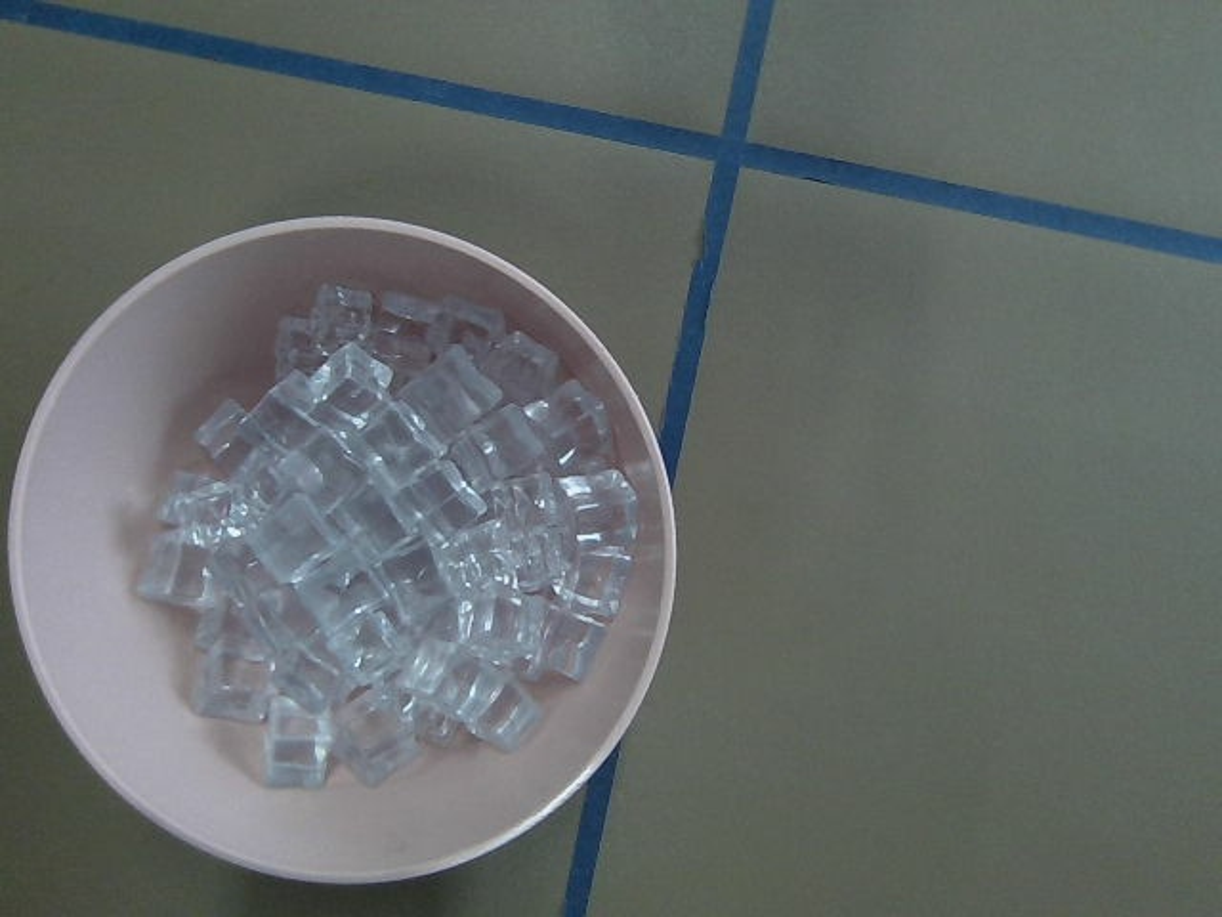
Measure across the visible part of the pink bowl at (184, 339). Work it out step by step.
Physical span ≈ 20.1 cm
Opposite edges: (342, 218), (342, 881)
Span in pixels = 881 - 218 = 663 px
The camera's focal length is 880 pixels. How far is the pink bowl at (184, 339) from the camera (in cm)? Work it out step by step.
Distance = focal length * physical span / span in pixels = 880 * 20.1 / 663 = 26.7 cm
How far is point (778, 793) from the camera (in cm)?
36.4
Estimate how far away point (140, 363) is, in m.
0.285
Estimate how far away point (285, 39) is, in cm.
35.4
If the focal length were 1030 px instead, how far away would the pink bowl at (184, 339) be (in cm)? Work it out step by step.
Distance = focal length * physical span / span in pixels = 1030 * 20.1 / 663 = 31.2 cm
